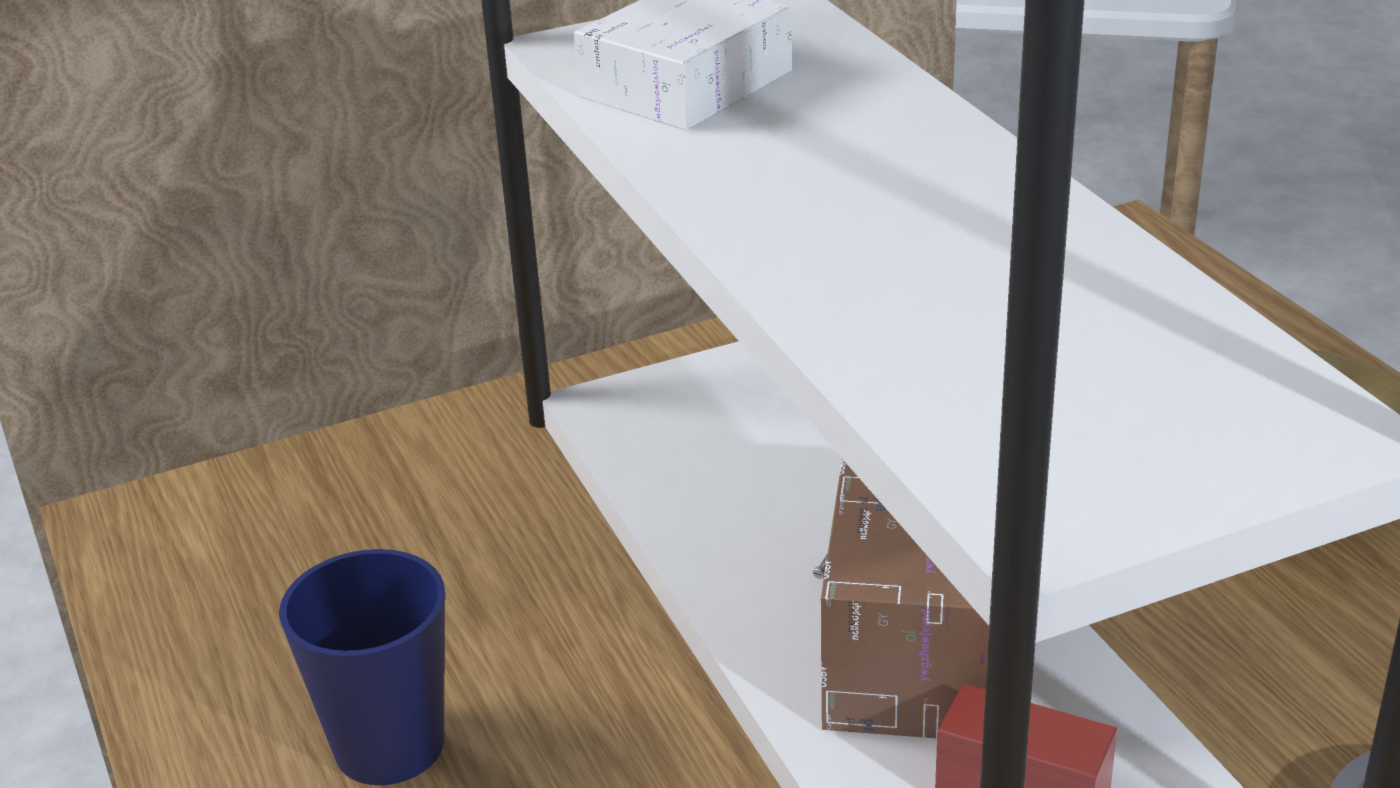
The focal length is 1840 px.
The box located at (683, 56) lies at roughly 79.1 cm from the camera.
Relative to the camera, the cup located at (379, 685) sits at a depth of 75.4 cm.
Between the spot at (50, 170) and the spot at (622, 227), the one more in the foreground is the spot at (50, 170).
